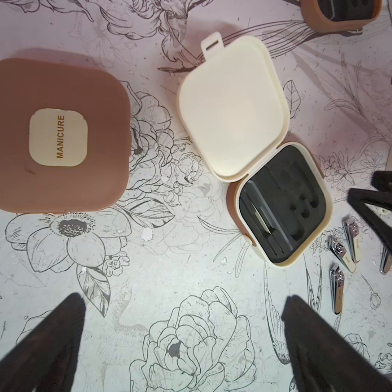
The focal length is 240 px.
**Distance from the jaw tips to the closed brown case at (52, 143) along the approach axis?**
11 cm

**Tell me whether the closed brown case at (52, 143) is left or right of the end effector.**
left

